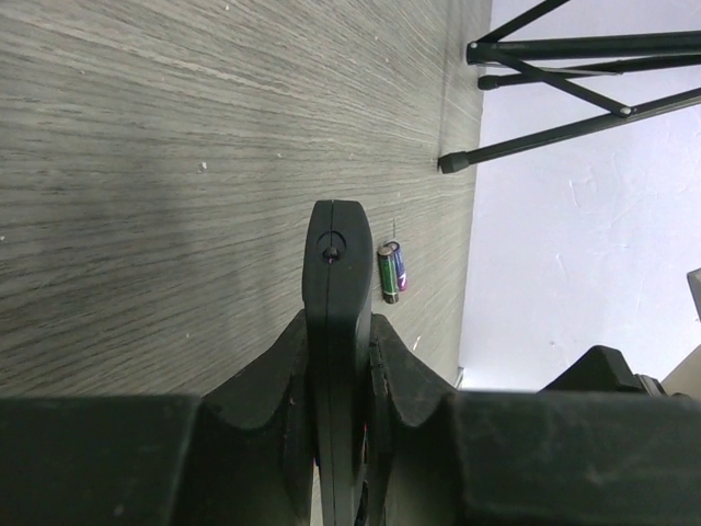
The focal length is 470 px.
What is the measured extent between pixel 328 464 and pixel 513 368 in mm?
684

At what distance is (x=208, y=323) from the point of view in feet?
0.514

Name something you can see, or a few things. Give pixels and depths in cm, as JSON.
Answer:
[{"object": "remote", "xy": [336, 263], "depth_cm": 9.2}, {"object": "table", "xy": [102, 132], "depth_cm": 11.1}]

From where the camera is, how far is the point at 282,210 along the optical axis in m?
0.192

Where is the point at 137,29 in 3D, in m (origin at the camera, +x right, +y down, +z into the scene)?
(-0.053, -0.058, 0.117)

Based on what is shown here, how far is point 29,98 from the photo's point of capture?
95mm

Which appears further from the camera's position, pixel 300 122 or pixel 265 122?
pixel 300 122

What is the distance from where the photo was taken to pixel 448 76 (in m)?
0.440

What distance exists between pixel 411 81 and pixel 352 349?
288 mm

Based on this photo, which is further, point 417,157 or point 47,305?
point 417,157

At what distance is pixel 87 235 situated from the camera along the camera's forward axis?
0.362ft

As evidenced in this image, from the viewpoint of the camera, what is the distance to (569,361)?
70.0 cm

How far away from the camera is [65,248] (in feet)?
0.347

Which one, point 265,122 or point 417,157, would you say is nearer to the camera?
point 265,122

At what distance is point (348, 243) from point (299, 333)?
0.037 meters

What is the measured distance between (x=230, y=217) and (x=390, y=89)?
176 millimetres

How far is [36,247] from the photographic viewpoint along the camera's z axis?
0.100m

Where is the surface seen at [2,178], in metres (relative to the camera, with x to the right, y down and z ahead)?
(-0.069, -0.017, 0.092)
